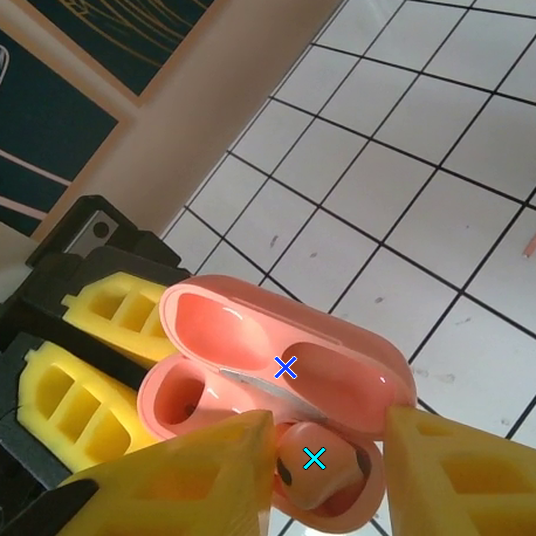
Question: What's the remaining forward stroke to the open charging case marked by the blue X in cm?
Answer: In the pointing direction, the distance still to close between the jaws and the open charging case marked by the blue X is 0.9 cm.

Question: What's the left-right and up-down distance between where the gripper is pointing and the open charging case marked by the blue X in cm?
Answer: The sideways and vertical offset from the gripper's axis to the open charging case marked by the blue X is 0.9 cm to the left and 0.9 cm up.

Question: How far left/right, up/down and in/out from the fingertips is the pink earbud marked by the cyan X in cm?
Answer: Relative to the jaws and in their own frame, the pink earbud marked by the cyan X is 0.3 cm to the left, 0.5 cm down and 0.3 cm back.

